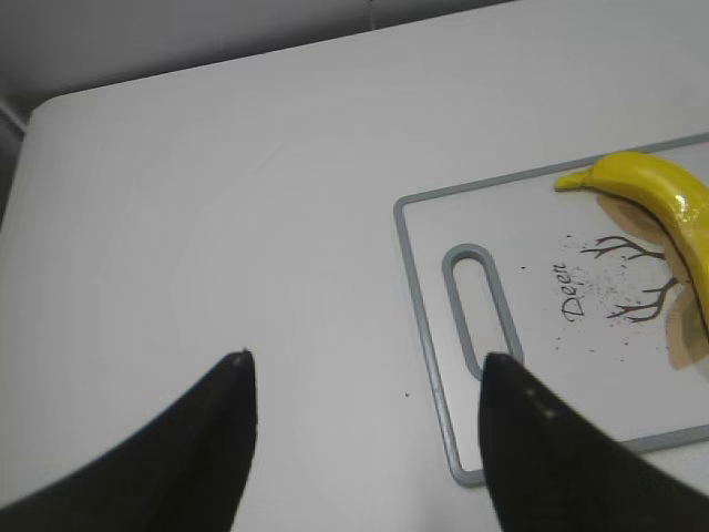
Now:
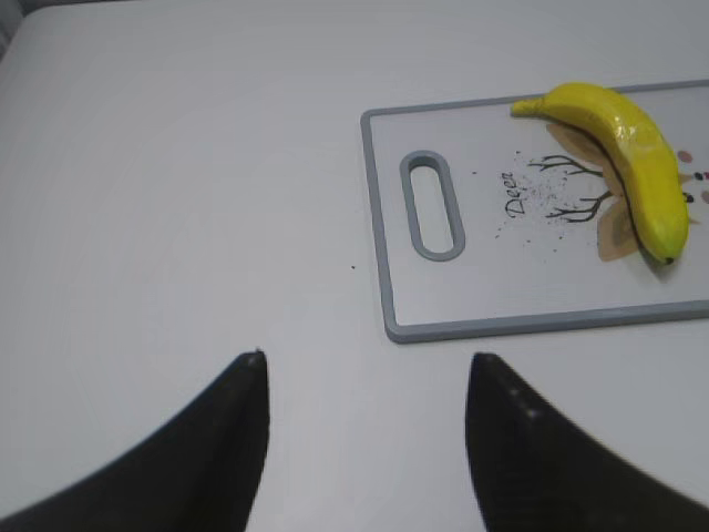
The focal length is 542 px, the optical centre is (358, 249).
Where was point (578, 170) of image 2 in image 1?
[637, 253]
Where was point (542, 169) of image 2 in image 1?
[597, 255]
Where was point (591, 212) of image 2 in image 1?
[656, 306]
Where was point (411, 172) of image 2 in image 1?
[454, 269]
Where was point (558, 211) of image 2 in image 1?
[620, 308]
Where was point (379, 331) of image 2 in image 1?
[440, 470]
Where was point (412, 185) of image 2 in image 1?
[457, 287]
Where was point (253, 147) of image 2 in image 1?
[286, 254]
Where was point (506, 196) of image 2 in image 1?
[562, 295]
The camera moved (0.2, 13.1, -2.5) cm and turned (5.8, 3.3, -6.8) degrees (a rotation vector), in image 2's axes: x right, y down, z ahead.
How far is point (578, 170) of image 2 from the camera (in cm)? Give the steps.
Same point in image 1: (637, 253)
Lens distortion: small
With the camera's turn undone = (637, 253) rotated by (-5.8, -3.3, 6.8) degrees = (595, 338)
Disparity in y = 338 - 170 = 168 px
Pixels from centre = 338 - 249 = 89 px
Depth = (focal length * move down - pixels from centre * move ahead) / disparity = (542 * 13.1 - 89 * (-2.5)) / 168 = (7100.2 - (-222.5)) / 168 = 7322.7 / 168 = 43.6 cm
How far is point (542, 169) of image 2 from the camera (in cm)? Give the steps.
Same point in image 1: (597, 255)
Lens distortion: small
With the camera's turn undone = (597, 255) rotated by (-5.8, -3.3, 6.8) degrees = (557, 335)
Disparity in y = 335 - 169 = 166 px
Pixels from centre = 335 - 249 = 86 px
Depth = (focal length * move down - pixels from centre * move ahead) / disparity = (542 * 13.1 - 86 * (-2.5)) / 166 = (7100.2 - (-215)) / 166 = 7315.2 / 166 = 44.1 cm
